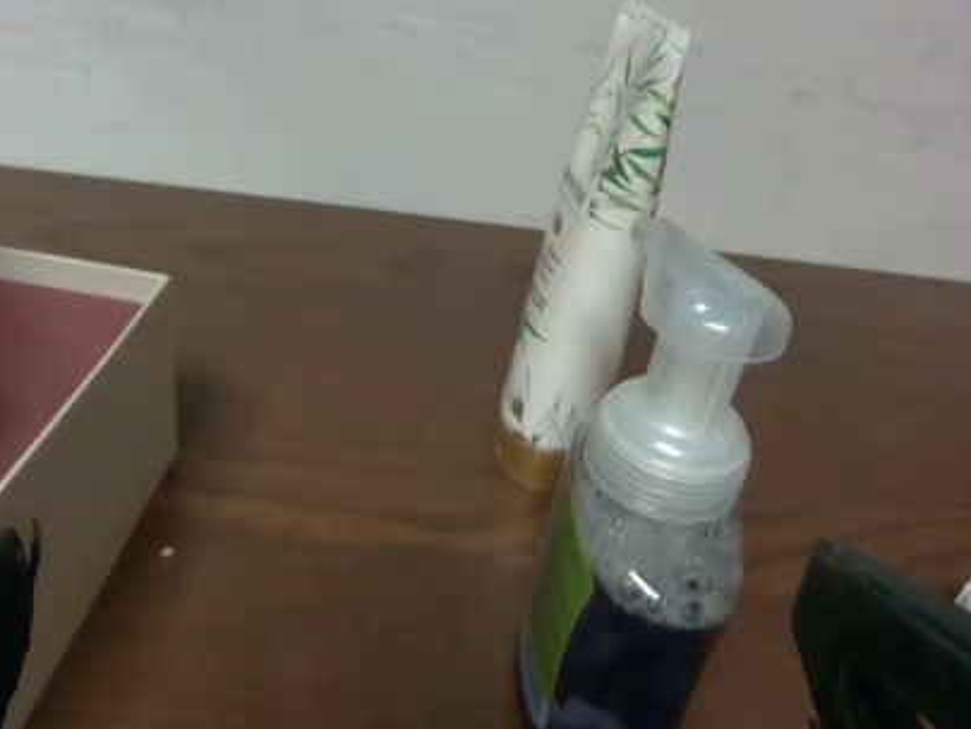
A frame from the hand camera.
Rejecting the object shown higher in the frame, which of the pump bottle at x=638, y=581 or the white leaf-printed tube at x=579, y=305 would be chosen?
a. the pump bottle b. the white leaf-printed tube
a.
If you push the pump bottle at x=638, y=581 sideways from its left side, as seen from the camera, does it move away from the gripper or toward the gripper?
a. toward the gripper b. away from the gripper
b.
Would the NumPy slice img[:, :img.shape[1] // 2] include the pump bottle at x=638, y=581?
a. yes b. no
b.
